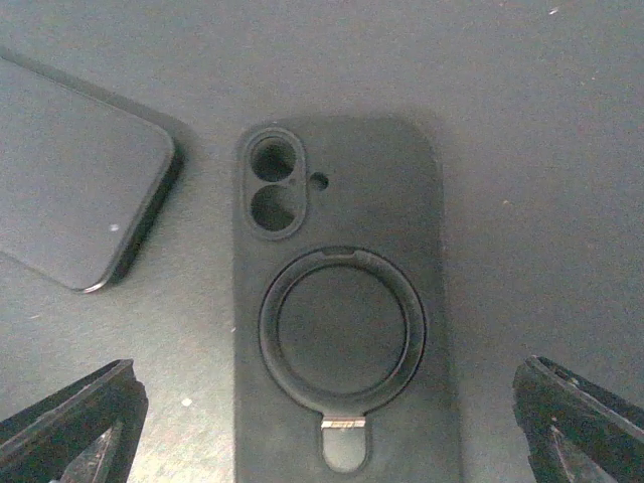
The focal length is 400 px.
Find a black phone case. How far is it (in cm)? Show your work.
Position in the image: (345, 399)
Opposite edges: (236, 300), (441, 299)
Apparent size = sqrt((441 - 236)**2 + (300 - 299)**2) = 205 px
Real size ~ 7.5 cm
Depth = focal length * real size / apparent size = 400 * 7.5 / 205 = 14.6 cm
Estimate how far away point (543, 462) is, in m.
0.083
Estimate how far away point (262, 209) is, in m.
0.148
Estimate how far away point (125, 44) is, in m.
0.169
